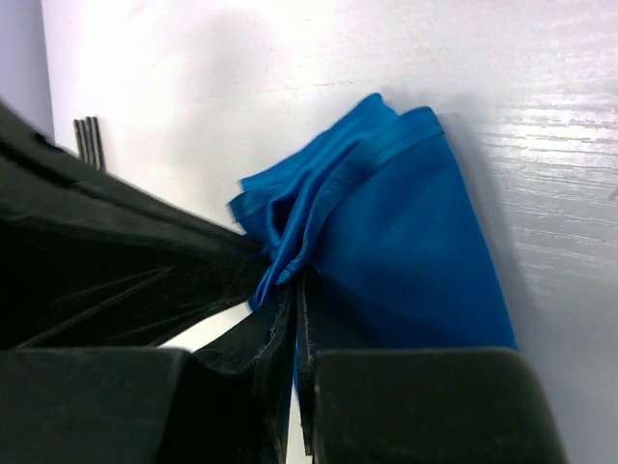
how far left or right do the fingers have to go to be in line with the blue napkin at (370, 207)
[millimetres] Return JSON. Count right as positive.
=> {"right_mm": 22}
